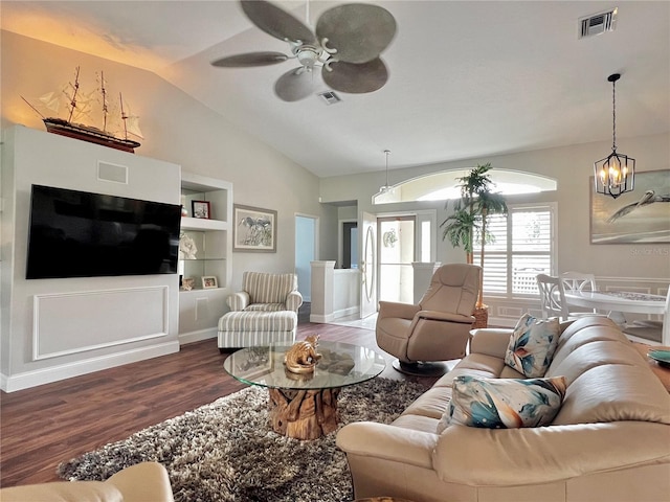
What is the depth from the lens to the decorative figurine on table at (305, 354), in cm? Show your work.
Edge pixels: (307, 336), (307, 374)
Real size parallel to the image plane ~ 24.4 cm
Size in pixels = 374 - 336 = 38 px
Focal length ~ 340 px
Depth = focal length * real size / size in pixels = 340 * 24.4 / 38 = 218.3 cm
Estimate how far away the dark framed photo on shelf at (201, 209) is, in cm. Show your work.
Edge pixels: (191, 209), (211, 209)
Real size parallel to the image plane ~ 29.0 cm
Size in pixels = 211 - 191 = 20 px
Depth = focal length * real size / size in pixels = 340 * 29.0 / 20 = 493.0 cm
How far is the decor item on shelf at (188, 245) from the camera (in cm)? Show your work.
Edge pixels: (188, 233), (188, 259)
Real size parallel to the image plane ~ 35.5 cm
Size in pixels = 259 - 233 = 26 px
Depth = focal length * real size / size in pixels = 340 * 35.5 / 26 = 464.2 cm
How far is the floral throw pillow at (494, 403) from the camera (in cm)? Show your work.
Edge pixels: (447, 404), (564, 398)
Real size parallel to the image plane ~ 36.1 cm
Size in pixels = sqrt((564 - 447)**2 + (404 - 398)**2) = 117 px
Depth = focal length * real size / size in pixels = 340 * 36.1 / 117 = 104.9 cm
